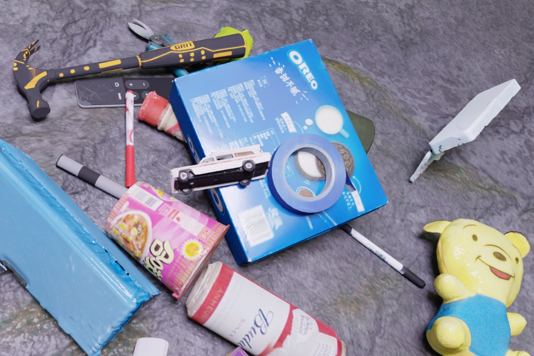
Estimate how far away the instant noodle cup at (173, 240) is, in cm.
52.9
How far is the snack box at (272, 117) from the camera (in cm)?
60.8
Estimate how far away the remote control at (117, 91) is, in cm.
66.5
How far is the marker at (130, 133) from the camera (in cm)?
61.7
